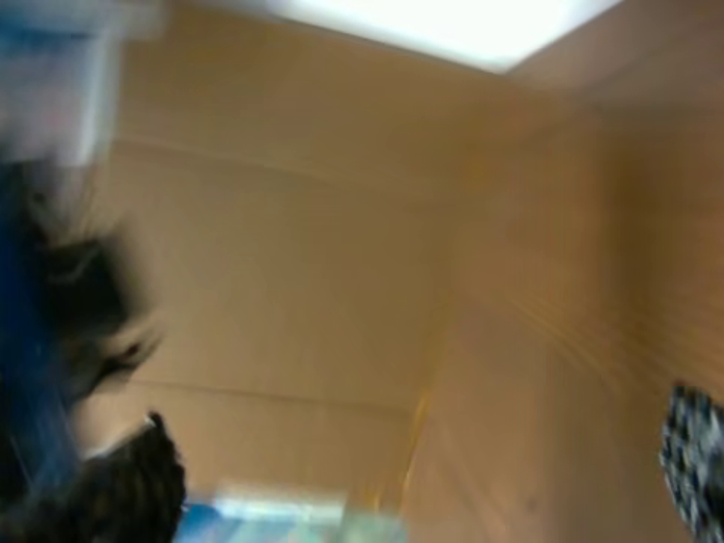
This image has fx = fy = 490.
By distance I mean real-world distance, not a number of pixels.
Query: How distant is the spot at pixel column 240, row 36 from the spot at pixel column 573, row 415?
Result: 28.7 inches
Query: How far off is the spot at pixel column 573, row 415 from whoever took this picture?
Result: 15.8 inches
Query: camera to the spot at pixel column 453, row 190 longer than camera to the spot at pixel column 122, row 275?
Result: yes
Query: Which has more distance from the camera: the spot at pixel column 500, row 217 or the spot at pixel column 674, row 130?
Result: the spot at pixel column 500, row 217
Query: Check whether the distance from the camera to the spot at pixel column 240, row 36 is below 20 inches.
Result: no
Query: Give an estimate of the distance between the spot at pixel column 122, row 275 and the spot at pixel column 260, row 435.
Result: 24.6 inches
